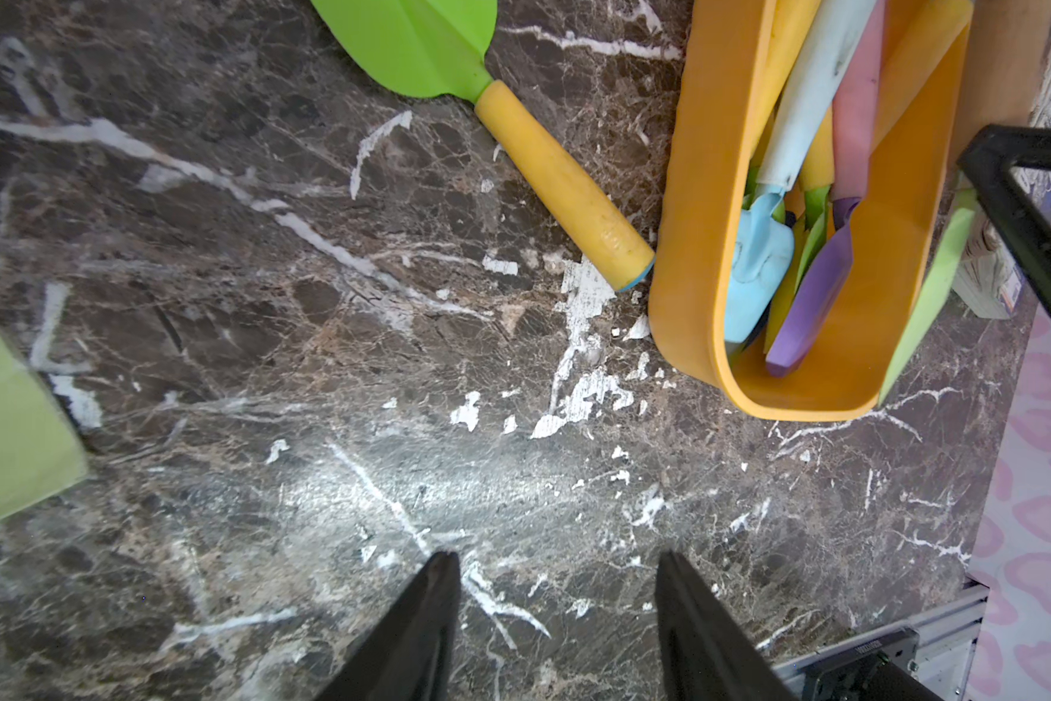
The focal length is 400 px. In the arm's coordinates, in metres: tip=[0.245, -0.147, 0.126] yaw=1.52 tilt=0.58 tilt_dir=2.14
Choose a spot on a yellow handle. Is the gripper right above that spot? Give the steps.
Yellow handle: at (576, 201)
Spot straight below the gripper: (447, 425)
Gap right in the picture ≈ 0.053 m
Gap up in the picture ≈ 0.098 m
Picture right, in the arm's axes = (cos(yaw), sin(yaw)) = (cos(1.52), sin(1.52)) = (0.051, 0.999)
Picture up, in the arm's axes = (-sin(yaw), cos(yaw)) = (-0.999, 0.051)
Move = gap right * picture right + gap up * picture up = 0.053 * (0.051, 0.999) + 0.098 * (-0.999, 0.051) = (-0.095, 0.058) m
Target = tip + move = (0.245, -0.147) + (-0.095, 0.058) = (0.150, -0.089) m
Length of the move = sqrt((-0.095)^2 + 0.058^2) = 0.111 m
Lined up (within 0.02 m)? 0.111 >= 0.02, so no
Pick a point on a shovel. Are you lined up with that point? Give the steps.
Shovel: at (417, 37)
Spot straight below the gripper: (447, 425)
Gap right in the picture ≈ -0.007 m
Gap up in the picture ≈ 0.157 m
Picture right, in the arm's axes = (cos(yaw), sin(yaw)) = (cos(1.52), sin(1.52)) = (0.051, 0.999)
Picture up, in the arm's axes = (-sin(yaw), cos(yaw)) = (-0.999, 0.051)
Move = gap right * picture right + gap up * picture up = -0.007 * (0.051, 0.999) + 0.157 * (-0.999, 0.051) = (-0.157, 0.001) m
Target = tip + move = (0.245, -0.147) + (-0.157, 0.001) = (0.088, -0.146) m
Length of the move = sqrt((-0.157)^2 + 0.001^2) = 0.157 m
Lined up (within 0.02 m)? 0.157 >= 0.02, so no
